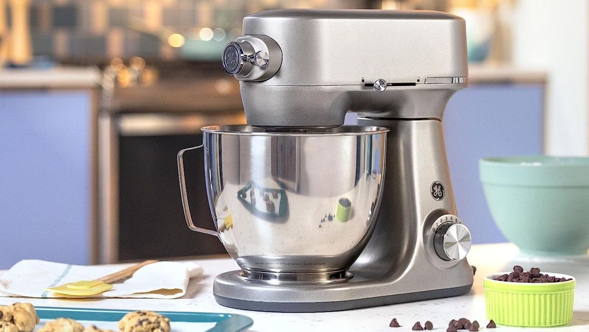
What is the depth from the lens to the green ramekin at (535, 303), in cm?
166.1
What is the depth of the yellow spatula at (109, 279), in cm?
180.0
